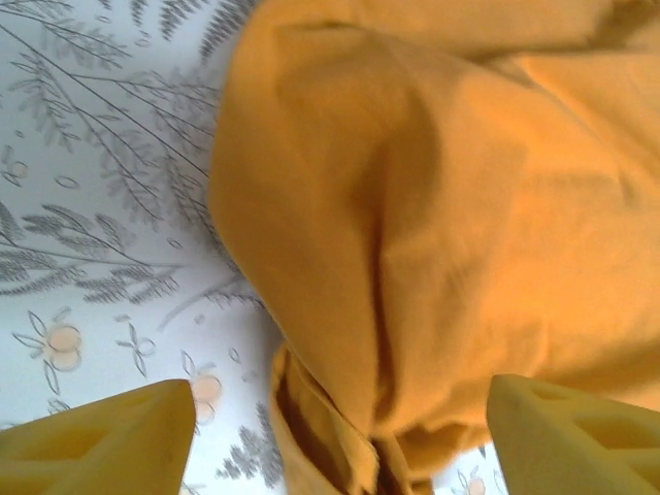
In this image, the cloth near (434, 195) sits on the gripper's right.
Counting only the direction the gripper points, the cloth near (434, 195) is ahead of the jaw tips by 7 cm.
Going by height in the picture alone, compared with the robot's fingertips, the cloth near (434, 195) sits higher.
